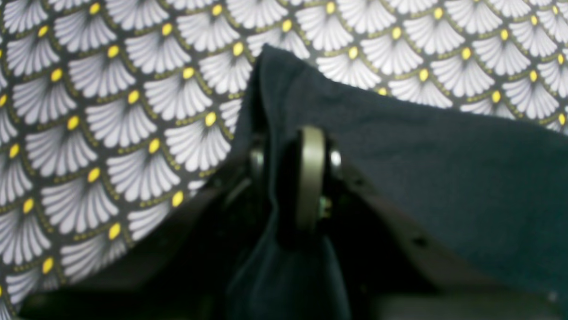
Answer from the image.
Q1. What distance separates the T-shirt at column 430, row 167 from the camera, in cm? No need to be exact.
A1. 12 centimetres

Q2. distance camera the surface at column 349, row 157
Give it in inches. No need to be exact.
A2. 5 inches

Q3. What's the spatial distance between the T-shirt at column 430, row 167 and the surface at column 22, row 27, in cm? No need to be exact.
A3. 22 centimetres

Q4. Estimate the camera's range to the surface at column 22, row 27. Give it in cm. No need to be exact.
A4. 13 centimetres

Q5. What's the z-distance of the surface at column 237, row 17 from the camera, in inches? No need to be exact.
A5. 5 inches

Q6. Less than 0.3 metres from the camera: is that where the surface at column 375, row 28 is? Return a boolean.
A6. True

